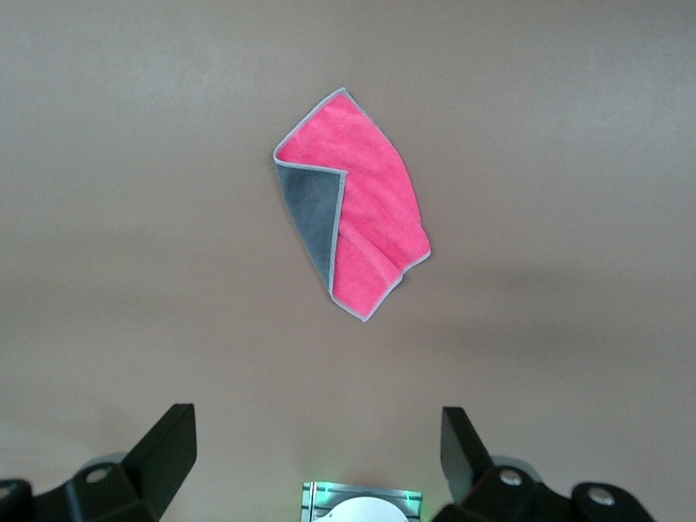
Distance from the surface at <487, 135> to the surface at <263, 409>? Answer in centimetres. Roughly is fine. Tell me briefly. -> The real-world distance between the surface at <263, 409> and the surface at <487, 135> is approximately 50 centimetres.
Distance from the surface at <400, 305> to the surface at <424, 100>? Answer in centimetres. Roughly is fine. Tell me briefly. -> The real-world distance between the surface at <424, 100> and the surface at <400, 305> is approximately 27 centimetres.
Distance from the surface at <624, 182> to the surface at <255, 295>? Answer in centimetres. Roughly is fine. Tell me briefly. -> The real-world distance between the surface at <255, 295> and the surface at <624, 182> is approximately 51 centimetres.
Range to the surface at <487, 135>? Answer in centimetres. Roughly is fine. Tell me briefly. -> In this image, the depth of the surface at <487, 135> is roughly 53 centimetres.
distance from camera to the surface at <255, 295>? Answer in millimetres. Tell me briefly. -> Relative to the camera, the surface at <255, 295> sits at a depth of 595 millimetres.
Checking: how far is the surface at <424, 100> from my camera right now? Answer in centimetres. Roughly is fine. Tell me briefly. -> Along the camera's viewing axis, the surface at <424, 100> is 52 centimetres out.
